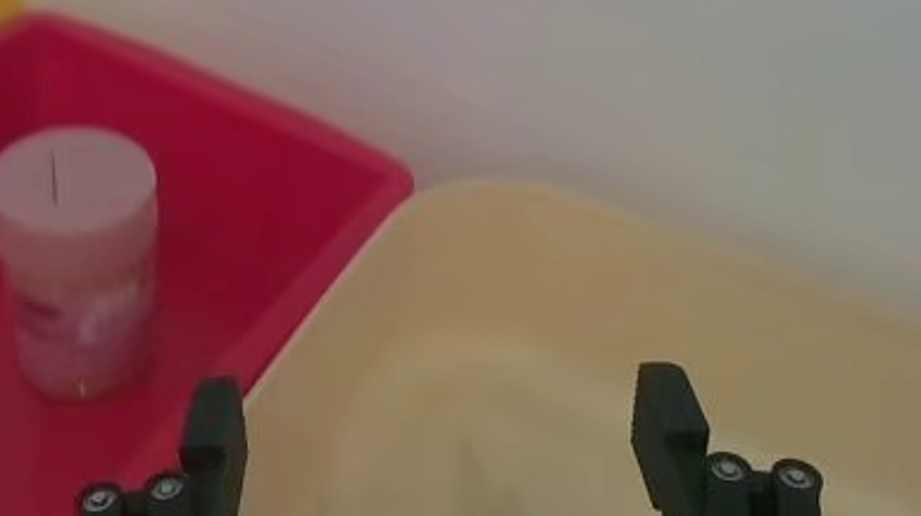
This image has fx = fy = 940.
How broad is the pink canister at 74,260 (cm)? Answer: 4.6 centimetres or so.
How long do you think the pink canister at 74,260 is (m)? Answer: About 0.093 metres, I think.
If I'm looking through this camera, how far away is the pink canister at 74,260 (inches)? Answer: It's about 10.9 inches away.
